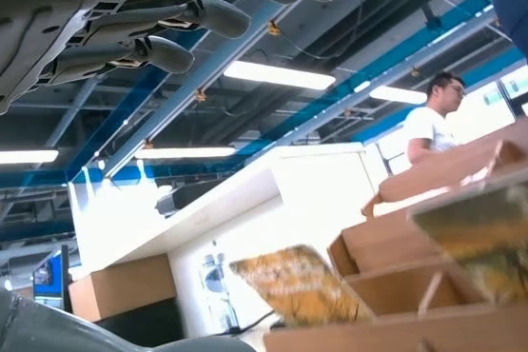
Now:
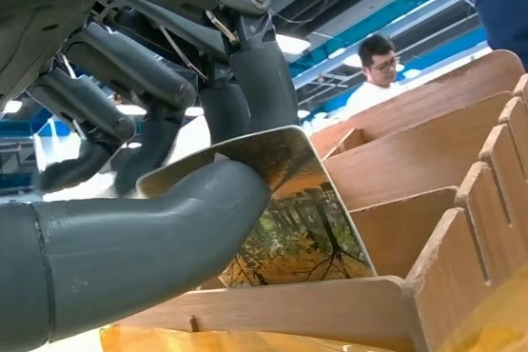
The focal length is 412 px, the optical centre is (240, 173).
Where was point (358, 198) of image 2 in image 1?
out of view
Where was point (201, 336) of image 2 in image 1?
out of view
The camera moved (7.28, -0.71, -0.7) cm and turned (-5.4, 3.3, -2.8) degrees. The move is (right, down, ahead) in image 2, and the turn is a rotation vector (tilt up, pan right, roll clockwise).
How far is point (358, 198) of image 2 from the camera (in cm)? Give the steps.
In image 1: out of view, so can't triangulate
Depth: about 21.0 cm
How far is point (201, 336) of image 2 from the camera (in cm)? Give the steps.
In image 1: out of view, so can't triangulate
Depth: about 15.4 cm
